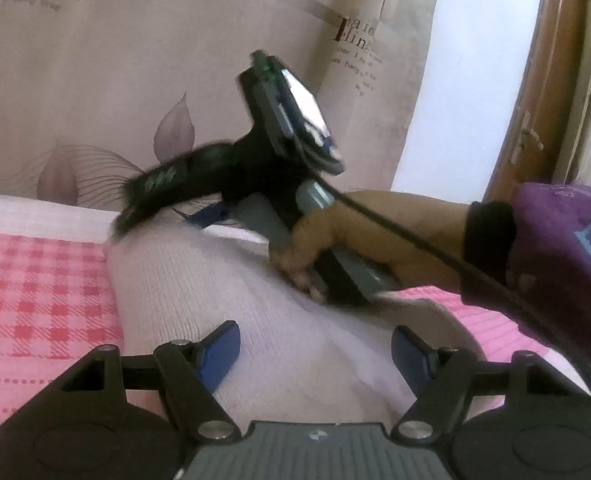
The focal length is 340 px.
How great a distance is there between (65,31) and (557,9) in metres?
1.435

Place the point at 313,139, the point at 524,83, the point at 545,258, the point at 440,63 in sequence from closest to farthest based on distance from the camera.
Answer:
the point at 545,258
the point at 313,139
the point at 440,63
the point at 524,83

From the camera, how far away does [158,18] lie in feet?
1.042

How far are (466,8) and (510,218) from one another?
679 millimetres

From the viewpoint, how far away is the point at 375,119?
52.3 centimetres

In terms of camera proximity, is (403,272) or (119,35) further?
(119,35)

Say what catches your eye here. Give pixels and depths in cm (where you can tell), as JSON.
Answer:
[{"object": "beige knit garment", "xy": [229, 292]}, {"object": "pink checked cloth", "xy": [23, 301], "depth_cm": 18.1}]

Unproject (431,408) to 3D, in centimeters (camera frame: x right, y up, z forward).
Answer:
(3.0, -3.7, 6.6)

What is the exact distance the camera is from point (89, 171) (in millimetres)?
355

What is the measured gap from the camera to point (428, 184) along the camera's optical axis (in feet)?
2.292

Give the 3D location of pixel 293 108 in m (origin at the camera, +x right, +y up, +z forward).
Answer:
(-0.002, 0.076, 0.192)

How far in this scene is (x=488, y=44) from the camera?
2.090 ft

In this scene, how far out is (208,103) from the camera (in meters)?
0.401

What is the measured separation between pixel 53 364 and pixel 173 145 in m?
0.313

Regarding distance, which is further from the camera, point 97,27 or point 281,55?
point 281,55

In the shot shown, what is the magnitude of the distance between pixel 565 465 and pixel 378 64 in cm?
54.1

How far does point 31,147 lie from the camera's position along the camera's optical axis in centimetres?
29.8

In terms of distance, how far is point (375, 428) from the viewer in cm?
6.0
